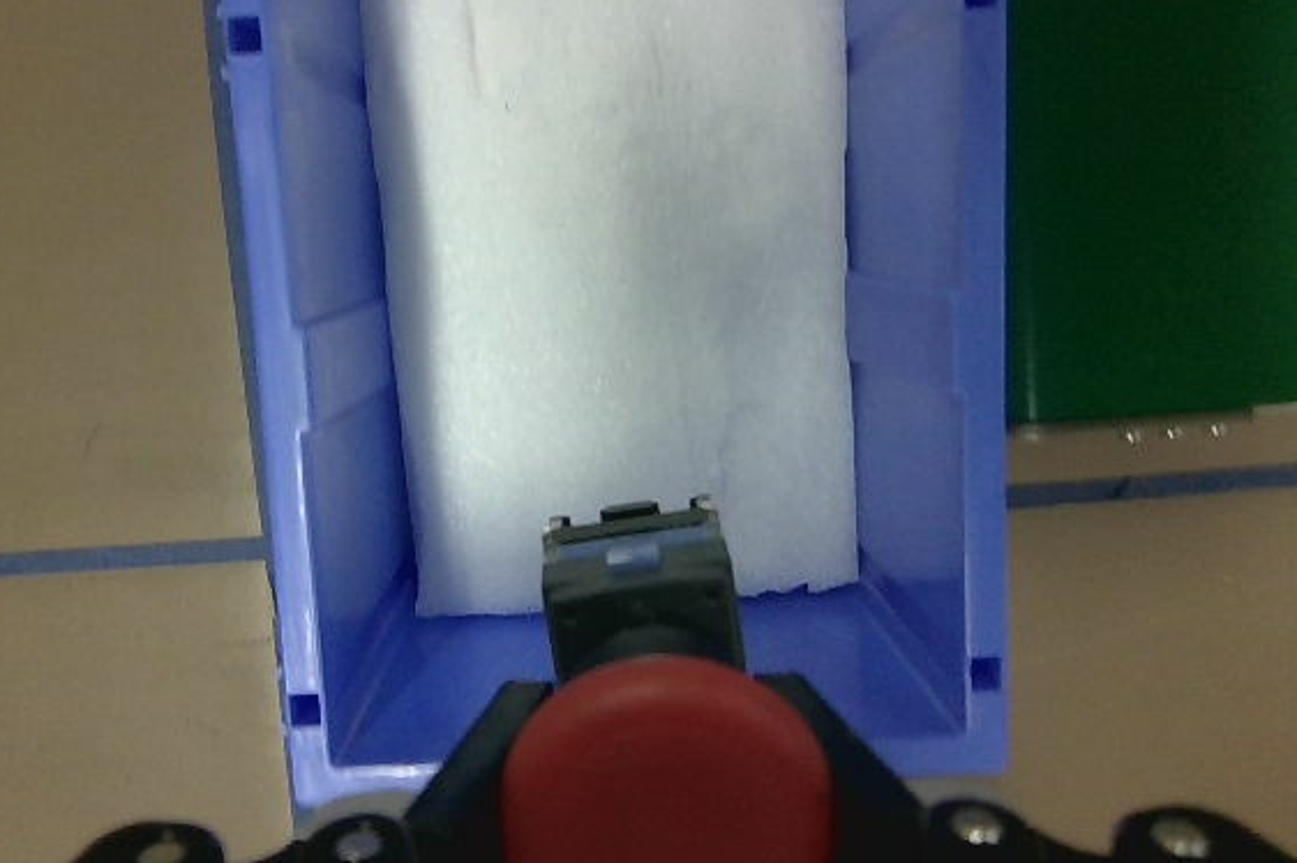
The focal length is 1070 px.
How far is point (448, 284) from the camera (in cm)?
39.3
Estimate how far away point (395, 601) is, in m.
0.394
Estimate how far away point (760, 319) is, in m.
0.393
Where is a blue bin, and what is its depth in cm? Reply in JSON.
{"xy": [898, 647], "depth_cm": 35.2}
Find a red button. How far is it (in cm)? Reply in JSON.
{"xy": [663, 781], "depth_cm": 12.1}
